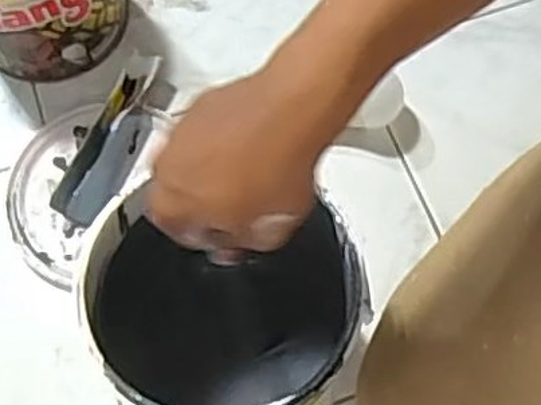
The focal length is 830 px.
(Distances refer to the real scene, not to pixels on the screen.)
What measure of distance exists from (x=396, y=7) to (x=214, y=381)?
374 mm

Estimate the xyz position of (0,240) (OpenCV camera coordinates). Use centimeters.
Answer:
(-24.4, 3.4, 75.3)

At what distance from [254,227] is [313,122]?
0.071 metres

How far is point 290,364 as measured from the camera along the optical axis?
0.670 metres

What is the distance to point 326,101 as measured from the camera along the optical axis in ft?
1.302

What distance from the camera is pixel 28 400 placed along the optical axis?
704 mm

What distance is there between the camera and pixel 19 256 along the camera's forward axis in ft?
2.429

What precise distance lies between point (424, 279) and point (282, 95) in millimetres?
214

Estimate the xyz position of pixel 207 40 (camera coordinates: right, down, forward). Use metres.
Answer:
(-0.064, -0.165, 0.838)

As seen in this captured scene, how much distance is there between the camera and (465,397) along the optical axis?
51.5cm

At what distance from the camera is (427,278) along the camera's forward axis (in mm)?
556

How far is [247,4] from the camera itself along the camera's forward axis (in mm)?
854

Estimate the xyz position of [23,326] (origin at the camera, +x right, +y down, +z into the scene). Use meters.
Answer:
(-0.215, 0.107, 0.725)

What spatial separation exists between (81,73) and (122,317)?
0.291 metres

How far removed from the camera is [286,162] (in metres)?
0.411

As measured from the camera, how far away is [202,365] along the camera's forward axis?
657 millimetres
